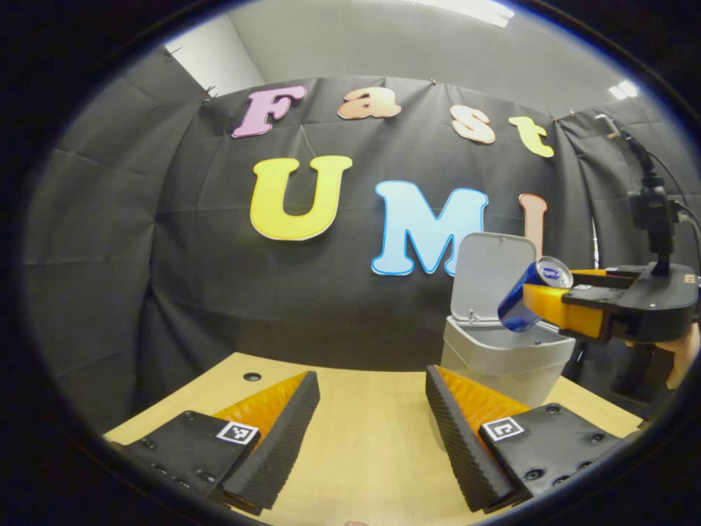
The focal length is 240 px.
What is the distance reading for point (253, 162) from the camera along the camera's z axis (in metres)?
0.73

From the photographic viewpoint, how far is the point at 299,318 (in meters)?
0.70

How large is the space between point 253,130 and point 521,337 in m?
1.21

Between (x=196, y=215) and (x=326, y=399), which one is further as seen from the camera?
(x=196, y=215)

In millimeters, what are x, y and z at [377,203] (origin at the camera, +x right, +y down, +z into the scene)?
(82, -214, 714)

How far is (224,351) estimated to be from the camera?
27.75 inches

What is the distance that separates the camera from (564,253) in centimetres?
70.1

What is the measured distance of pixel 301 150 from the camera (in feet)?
2.44

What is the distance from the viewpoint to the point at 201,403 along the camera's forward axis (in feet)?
1.23

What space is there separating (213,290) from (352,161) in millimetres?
696

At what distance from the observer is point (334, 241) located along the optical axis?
704mm

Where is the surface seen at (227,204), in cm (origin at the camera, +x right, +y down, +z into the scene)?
(-43.1, -22.9, 71.4)

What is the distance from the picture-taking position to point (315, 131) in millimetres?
761

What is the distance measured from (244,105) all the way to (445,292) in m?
1.21

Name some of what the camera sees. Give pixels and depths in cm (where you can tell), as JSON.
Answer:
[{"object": "blue pop can", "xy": [517, 302]}, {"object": "wooden desktop", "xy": [355, 432], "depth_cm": 36.9}, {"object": "garbage bin", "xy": [507, 359], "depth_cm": 25.6}, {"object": "black cloth wall", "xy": [193, 256], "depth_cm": 70.8}]

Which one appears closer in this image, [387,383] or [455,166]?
[387,383]

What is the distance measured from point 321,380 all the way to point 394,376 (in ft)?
0.73

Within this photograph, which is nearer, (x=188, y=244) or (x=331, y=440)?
(x=331, y=440)
